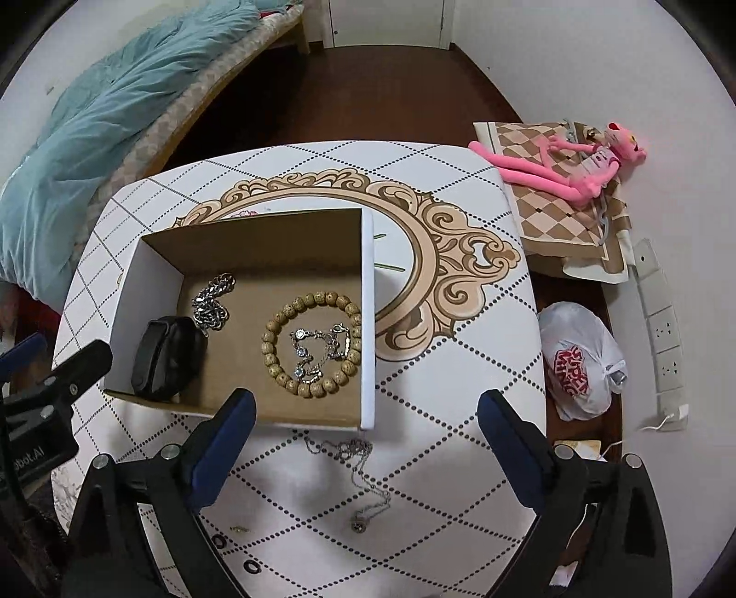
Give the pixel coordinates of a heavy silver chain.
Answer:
(213,301)

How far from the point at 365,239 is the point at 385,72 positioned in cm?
168.3

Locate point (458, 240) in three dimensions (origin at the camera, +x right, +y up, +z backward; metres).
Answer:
(0.079, 0.062, -0.229)

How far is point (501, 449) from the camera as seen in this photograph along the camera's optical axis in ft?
0.279

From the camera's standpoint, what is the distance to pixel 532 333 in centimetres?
19.8

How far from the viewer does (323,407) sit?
7.27 inches

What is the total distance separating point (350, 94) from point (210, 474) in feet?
4.881

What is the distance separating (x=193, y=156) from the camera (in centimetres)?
96.0

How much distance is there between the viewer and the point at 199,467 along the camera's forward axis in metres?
0.062

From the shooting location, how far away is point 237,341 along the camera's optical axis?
0.203m

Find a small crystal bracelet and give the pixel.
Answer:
(318, 350)

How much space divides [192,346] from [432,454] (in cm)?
19.1

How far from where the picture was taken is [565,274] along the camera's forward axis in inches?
20.87

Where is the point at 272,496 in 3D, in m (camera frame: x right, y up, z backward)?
(-0.067, -0.131, -0.164)

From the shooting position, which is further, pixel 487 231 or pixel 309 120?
pixel 309 120

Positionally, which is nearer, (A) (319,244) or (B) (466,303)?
(A) (319,244)

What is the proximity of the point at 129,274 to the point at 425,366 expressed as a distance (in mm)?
228

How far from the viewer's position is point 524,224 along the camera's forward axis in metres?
0.514

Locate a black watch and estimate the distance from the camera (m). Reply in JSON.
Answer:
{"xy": [168, 359], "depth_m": 0.160}

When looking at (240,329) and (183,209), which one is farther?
(183,209)
